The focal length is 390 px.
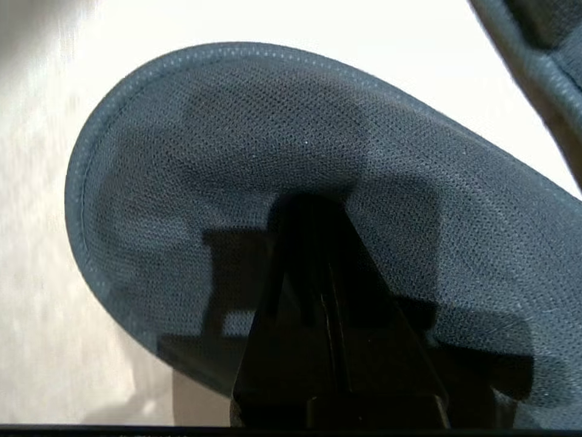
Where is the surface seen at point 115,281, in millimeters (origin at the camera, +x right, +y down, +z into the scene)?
(-61, 22, 135)

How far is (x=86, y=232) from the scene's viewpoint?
132 mm

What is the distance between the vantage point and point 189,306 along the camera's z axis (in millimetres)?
133

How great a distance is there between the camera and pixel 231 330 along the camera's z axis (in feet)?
0.430

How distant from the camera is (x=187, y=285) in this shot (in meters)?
0.132

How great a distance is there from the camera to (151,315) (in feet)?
0.443

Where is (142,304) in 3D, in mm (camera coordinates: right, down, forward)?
(-52, 30, 135)

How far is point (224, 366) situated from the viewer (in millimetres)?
131

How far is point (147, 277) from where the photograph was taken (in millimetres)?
133

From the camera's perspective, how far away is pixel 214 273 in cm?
13.0

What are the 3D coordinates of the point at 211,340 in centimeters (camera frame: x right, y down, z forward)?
(-2.7, 4.1, 13.2)

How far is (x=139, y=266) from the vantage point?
5.22 inches
